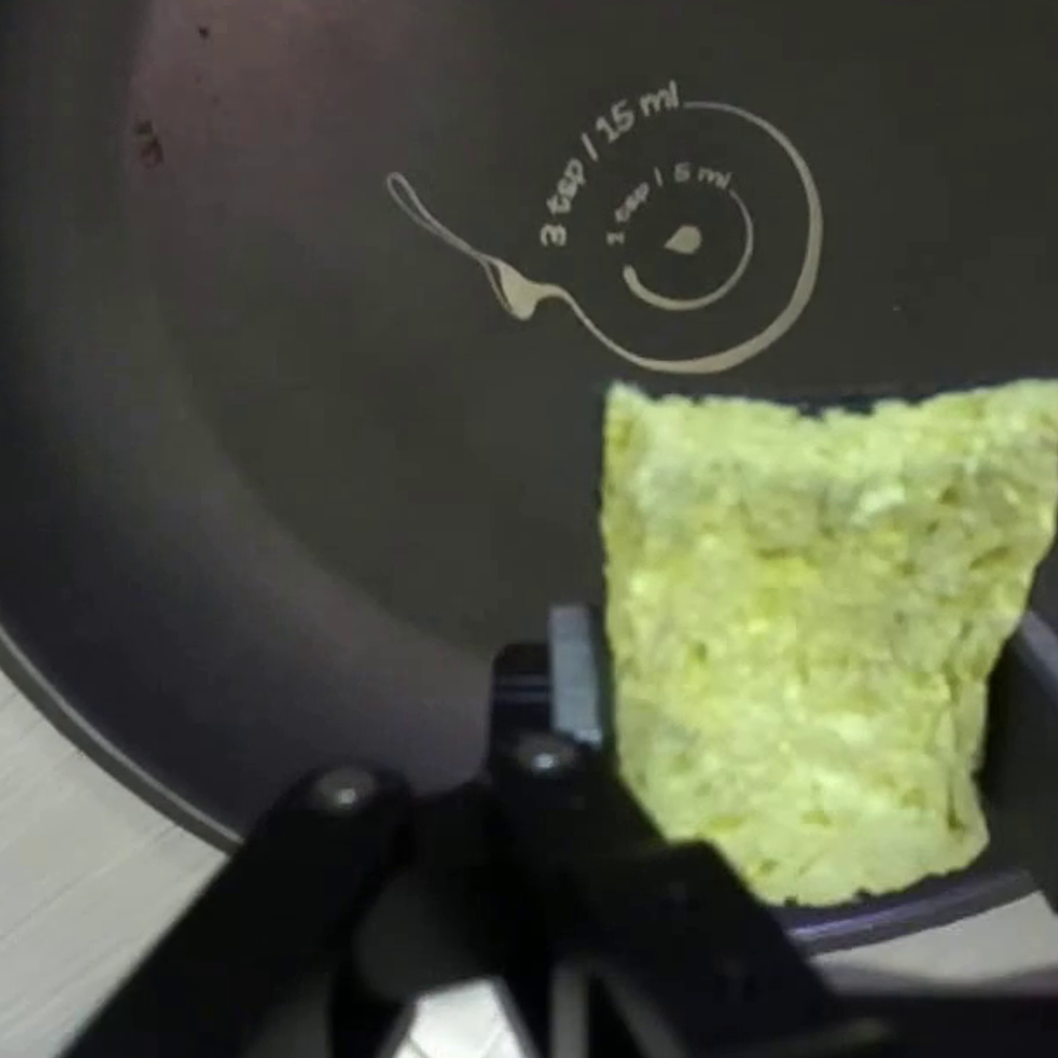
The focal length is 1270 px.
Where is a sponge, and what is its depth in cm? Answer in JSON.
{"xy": [828, 540], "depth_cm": 14.2}
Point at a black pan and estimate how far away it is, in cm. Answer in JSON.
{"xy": [273, 193], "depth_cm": 26.5}
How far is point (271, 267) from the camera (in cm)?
27.2
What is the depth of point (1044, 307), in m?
0.28
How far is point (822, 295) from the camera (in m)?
0.28
